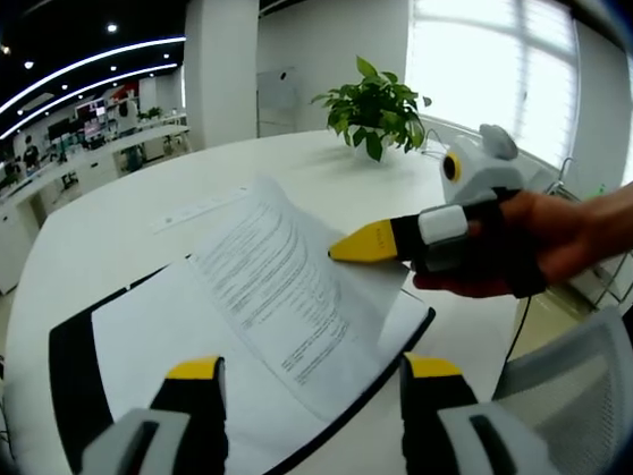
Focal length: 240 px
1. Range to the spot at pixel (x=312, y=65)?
Roughly 2.438m.
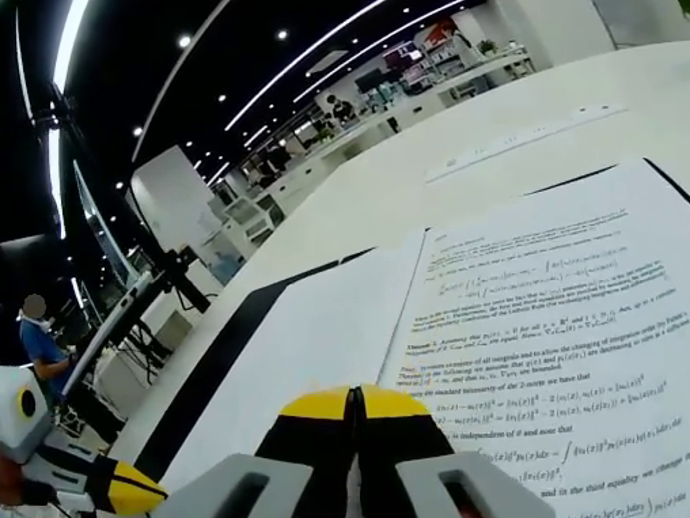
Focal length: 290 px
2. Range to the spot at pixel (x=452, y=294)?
Roughly 0.153m.
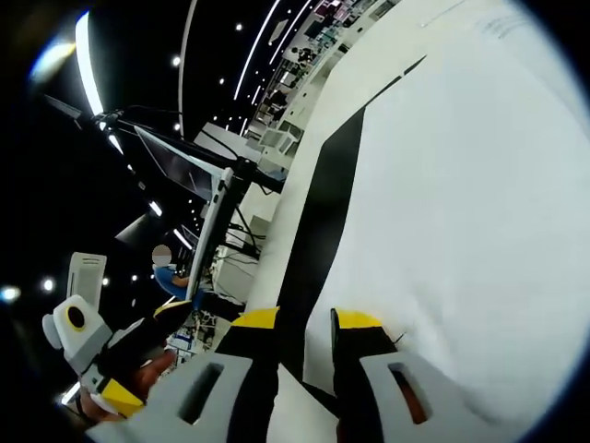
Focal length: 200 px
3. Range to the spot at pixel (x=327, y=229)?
Roughly 0.188m.
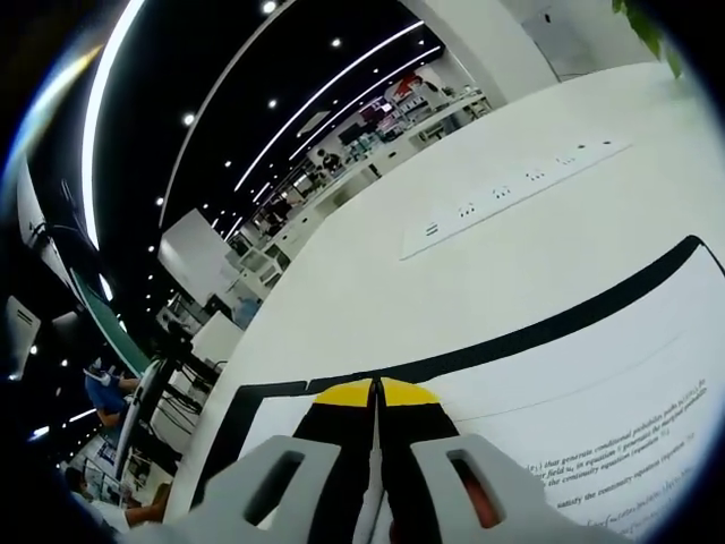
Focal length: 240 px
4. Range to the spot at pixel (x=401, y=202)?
Roughly 0.418m.
